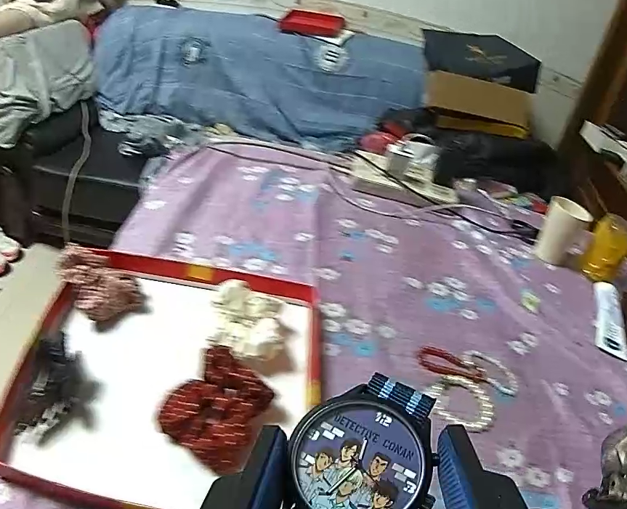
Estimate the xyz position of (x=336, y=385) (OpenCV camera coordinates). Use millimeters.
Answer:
(21, 124, 413)

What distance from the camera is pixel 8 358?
46.30 inches

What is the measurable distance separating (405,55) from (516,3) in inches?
22.71

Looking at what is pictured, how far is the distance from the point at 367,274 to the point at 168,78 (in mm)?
1523

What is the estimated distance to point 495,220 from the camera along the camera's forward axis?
770 millimetres

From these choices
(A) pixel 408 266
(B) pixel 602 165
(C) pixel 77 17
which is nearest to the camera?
(A) pixel 408 266

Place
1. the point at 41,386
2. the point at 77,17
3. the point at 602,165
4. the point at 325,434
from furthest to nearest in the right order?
the point at 77,17
the point at 602,165
the point at 41,386
the point at 325,434

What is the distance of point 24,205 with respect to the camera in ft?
4.866

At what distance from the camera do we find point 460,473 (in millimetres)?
86

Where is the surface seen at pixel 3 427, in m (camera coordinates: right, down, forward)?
(-0.258, 0.125, 0.279)

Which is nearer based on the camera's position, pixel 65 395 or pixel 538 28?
pixel 65 395

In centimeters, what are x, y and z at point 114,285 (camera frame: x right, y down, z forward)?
(-19.6, 2.5, 40.7)

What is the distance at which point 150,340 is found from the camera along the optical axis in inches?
15.88

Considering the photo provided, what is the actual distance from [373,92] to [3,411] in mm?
1625

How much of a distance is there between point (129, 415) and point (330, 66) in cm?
157.9

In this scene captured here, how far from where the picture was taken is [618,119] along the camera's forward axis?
49.67 inches

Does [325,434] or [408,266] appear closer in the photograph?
[325,434]

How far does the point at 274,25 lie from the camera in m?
1.668

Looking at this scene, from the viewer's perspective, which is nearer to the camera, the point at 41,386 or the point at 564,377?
the point at 41,386

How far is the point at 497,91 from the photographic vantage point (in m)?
1.328

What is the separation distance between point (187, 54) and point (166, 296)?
1.543 metres

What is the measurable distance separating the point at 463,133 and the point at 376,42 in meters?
0.595

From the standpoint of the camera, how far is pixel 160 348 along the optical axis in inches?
15.70
